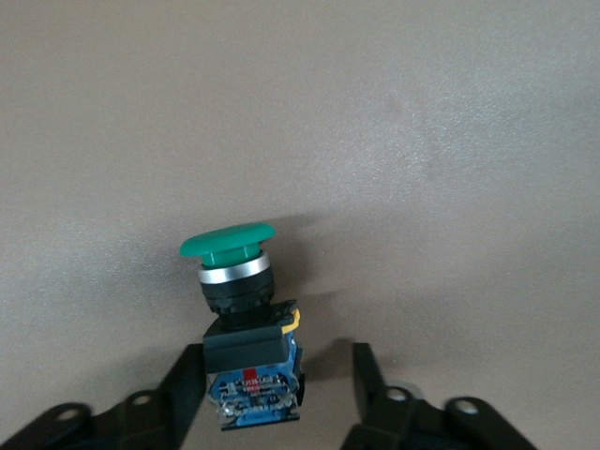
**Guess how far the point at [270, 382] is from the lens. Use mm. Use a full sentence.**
The point at [270, 382] lies at roughly 133 mm from the camera.

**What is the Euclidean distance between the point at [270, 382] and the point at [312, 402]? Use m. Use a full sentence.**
The segment joining the point at [270, 382] and the point at [312, 402] has a length of 0.041 m.

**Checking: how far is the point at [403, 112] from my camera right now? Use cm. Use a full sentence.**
The distance between the lens and the point at [403, 112] is 15.3 cm.

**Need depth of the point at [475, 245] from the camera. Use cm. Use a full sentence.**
Seen from the camera, the point at [475, 245] lies at a depth of 15.4 cm.

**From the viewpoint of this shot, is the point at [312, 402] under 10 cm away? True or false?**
False

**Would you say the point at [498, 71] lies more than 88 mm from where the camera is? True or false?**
True

